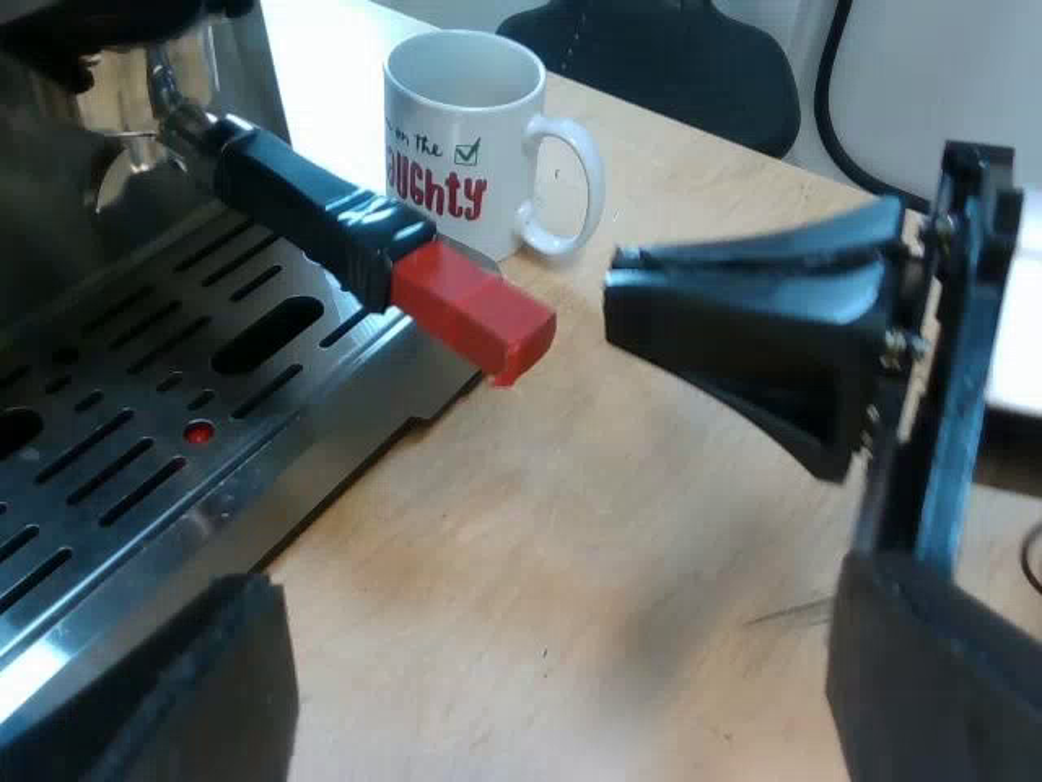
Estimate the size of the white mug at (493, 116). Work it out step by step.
True span ~ 11.6 cm
Edges: (491, 34), (498, 259)
Apparent span = sqrt((498 - 491)**2 + (259 - 34)**2) = 225 px
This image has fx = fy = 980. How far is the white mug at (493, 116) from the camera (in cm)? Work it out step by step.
Distance = focal length * true span / apparent span = 980 * 11.6 / 225 = 50.5 cm
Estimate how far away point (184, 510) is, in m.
0.337
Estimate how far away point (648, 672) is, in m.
0.374
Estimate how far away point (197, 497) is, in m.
0.342
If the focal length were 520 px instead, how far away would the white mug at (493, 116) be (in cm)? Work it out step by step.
Distance = focal length * true span / apparent span = 520 * 11.6 / 225 = 26.8 cm
